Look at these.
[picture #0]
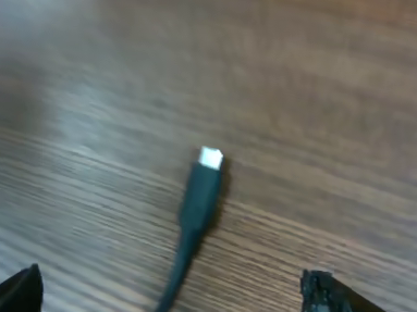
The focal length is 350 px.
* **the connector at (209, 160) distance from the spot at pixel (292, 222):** 37 millimetres
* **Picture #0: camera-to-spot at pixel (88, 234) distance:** 136 millimetres
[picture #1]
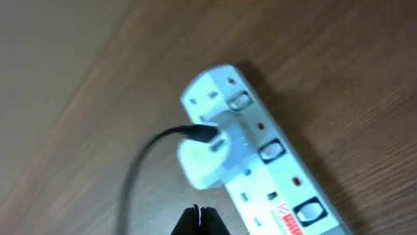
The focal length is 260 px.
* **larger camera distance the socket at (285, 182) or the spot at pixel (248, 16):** the spot at pixel (248, 16)
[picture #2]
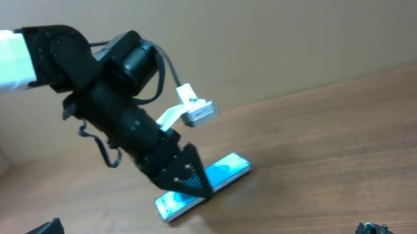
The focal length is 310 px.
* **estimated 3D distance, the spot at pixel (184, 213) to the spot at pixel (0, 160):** 824 millimetres
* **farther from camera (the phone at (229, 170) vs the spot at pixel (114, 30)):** the spot at pixel (114, 30)
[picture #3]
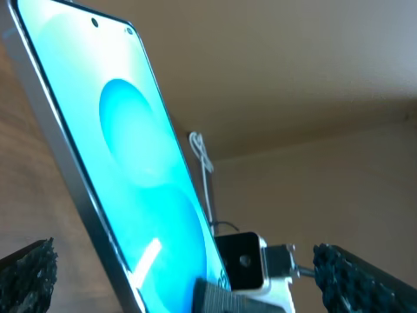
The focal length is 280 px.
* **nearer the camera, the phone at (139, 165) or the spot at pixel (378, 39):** the phone at (139, 165)
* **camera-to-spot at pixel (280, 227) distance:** 854 millimetres
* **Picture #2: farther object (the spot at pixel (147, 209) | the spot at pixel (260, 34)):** the spot at pixel (260, 34)
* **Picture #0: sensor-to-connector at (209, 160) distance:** 133 millimetres
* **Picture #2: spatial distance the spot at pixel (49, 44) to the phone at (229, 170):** 272 millimetres
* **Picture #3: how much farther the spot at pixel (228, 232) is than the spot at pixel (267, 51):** 332 millimetres
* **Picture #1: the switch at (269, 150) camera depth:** 219 millimetres
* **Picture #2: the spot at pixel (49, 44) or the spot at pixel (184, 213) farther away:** the spot at pixel (184, 213)
